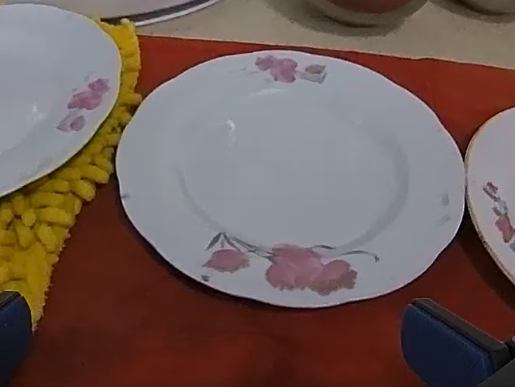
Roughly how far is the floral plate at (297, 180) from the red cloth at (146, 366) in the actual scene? roughly 0.12m
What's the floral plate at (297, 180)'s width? Probably around 0.17m.
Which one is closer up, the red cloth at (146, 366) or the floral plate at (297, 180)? the red cloth
